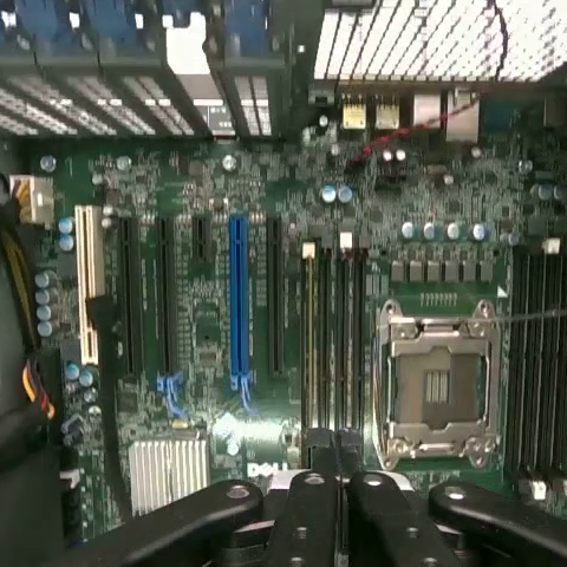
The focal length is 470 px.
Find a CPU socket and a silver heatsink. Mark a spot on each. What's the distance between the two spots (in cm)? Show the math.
CPU socket: at (436, 378), depth ≈ 27.5 cm
Silver heatsink: at (168, 467), depth ≈ 26.8 cm
Difference in the image plane ≈ 16.5 cm
Depth difference = 27.5 − 26.8 = 0.7 cm
Distance = √(difference in the image plane² + depth difference²) = √(16.5² + 0.7²) = 16.5 cm
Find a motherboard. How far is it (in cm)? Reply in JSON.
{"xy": [241, 298], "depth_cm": 26.1}
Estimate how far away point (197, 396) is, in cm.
27.3
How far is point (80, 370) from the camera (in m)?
0.263
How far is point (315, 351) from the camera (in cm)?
27.2
